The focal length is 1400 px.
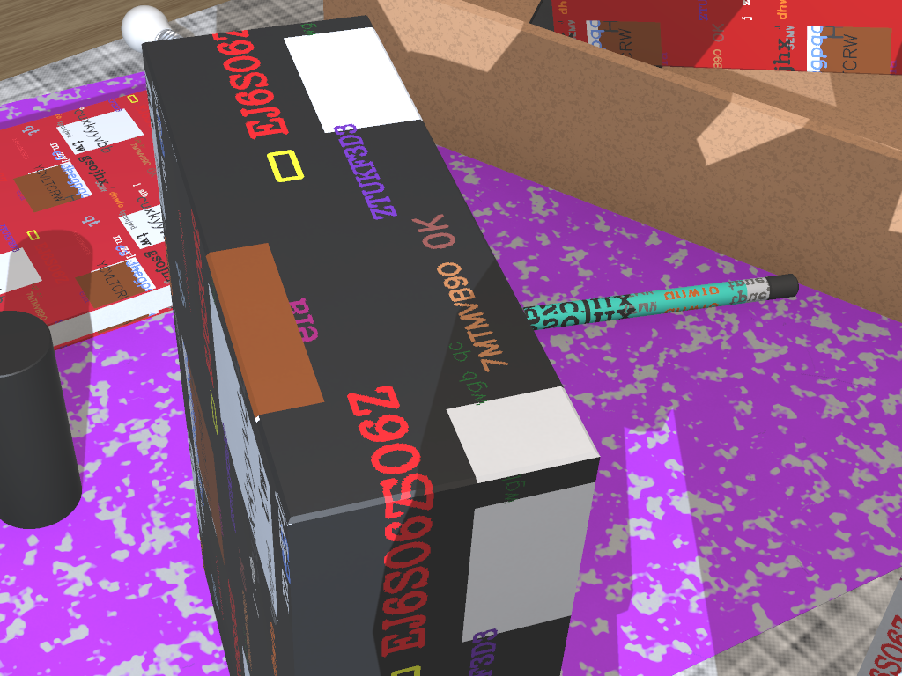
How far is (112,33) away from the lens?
6.554 feet

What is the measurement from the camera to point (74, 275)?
560mm

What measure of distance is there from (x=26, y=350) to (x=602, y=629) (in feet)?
0.684

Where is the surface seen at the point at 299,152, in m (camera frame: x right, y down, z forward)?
(-0.033, -0.041, 0.306)

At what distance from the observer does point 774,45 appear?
2.073 ft

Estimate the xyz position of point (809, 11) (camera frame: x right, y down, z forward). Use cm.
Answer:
(15.8, -14.4, 61.7)

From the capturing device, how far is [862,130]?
0.682 m

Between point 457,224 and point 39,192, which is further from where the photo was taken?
point 39,192

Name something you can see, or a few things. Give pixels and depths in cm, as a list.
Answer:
- box (355, 373): 25.7 cm

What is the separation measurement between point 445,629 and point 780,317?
0.351 m

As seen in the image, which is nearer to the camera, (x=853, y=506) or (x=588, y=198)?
(x=853, y=506)

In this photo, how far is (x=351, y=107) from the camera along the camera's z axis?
0.319m

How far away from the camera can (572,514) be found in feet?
0.839

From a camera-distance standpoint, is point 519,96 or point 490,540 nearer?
point 490,540

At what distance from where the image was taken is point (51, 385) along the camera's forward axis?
451 millimetres

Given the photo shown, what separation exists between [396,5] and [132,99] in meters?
0.132

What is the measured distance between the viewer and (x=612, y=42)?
66.4cm

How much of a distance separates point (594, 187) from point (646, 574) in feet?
0.681
